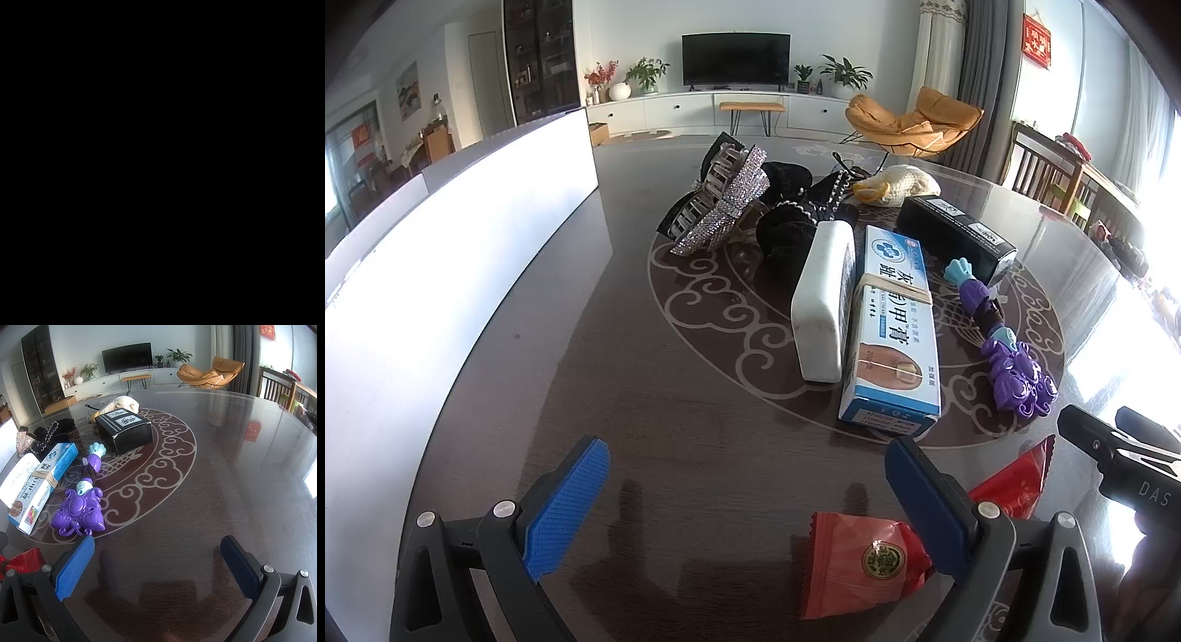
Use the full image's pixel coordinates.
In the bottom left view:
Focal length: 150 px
(1) How far into the scene is the dark round table near <239, 471>, counting from the camera?
Solution: 6.6 inches
(2) Give me the range from the camera to point <135, 453>.
Solution: 7.9 inches
(3) does point <57, 443> sit closer to the lens than point <104, 408> does
Yes or no?
Solution: yes
(4) How far is point <245, 525> to the dark round table near <239, 471>?
Solution: 2.9 inches
(5) Point <43, 473> is it farther from camera than point <189, 557>? Yes or no?
Solution: yes
(6) Estimate how far from the lens point <245, 525> is.
Solution: 4.8 inches
(7) Where along the depth axis is point <179, 510>, counting from the camera?
Solution: 5.5 inches
